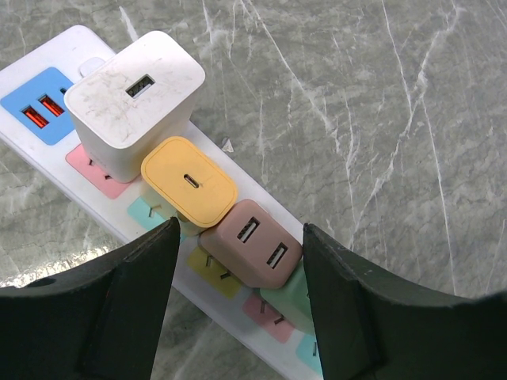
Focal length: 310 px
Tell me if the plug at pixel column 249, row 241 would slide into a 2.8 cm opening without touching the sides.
no
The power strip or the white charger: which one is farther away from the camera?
It would be the power strip.
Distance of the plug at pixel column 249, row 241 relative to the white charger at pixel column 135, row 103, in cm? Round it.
Straight line: 8 cm.
